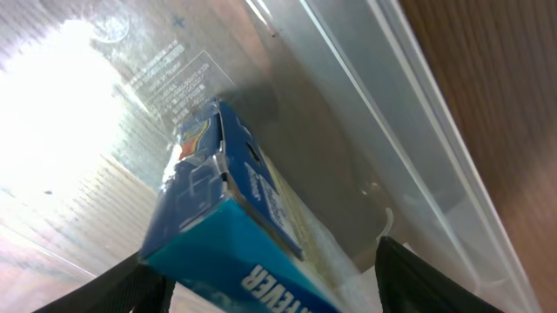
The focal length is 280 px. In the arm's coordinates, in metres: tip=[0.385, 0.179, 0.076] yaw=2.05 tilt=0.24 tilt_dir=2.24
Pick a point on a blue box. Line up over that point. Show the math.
Blue box: pixel (221, 246)
Where the gripper would land: (275, 258)
Error right in the picture ≈ -0.017 m
Error up in the picture ≈ 0.024 m
Picture right, in the arm's axes = (cos(yaw), sin(yaw)) = (cos(2.05), sin(2.05)) = (-0.461, 0.887)
Picture up, in the arm's axes = (-sin(yaw), cos(yaw)) = (-0.887, -0.461)
Move = error right × picture right + error up × picture up = -0.017 × (-0.461, 0.887) + 0.024 × (-0.887, -0.461) = (-0.013, -0.026) m
Target = tip + move = (0.385, 0.179) + (-0.013, -0.026) = (0.372, 0.153) m
Length of the move = √((-0.013)² + (-0.026)²) = 0.029 m
Lined up to begin with (within 0.02 m)? 0.029 ≥ 0.02, so no
